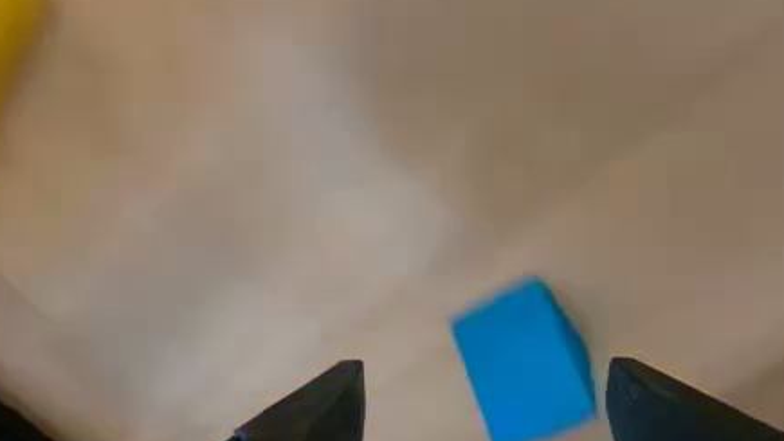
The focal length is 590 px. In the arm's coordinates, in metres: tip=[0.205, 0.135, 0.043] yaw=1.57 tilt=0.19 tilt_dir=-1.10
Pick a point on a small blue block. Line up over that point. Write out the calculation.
Small blue block: at (518, 339)
Spot straight below the gripper: (513, 268)
Error right in the image ≈ 0.003 m
Error up in the image ≈ -0.017 m
Image right, in the arm's axes = (cos(yaw), sin(yaw)) = (cos(1.57), sin(1.57)) = (0.001, 1.000)
Image up, in the arm's axes = (-sin(yaw), cos(yaw)) = (-1.000, 0.001)
Move = error right × image right + error up × image up = 0.003 × (0.001, 1.000) + (-0.017) × (-1.000, 0.001) = (0.017, 0.003) m
Target = tip + move = (0.205, 0.135) + (0.017, 0.003) = (0.222, 0.138) m
Distance to move = √(0.017² + 0.003²) = 0.017 m
Lined up to begin with (within 0.02 m)? 0.017 < 0.02, so yes
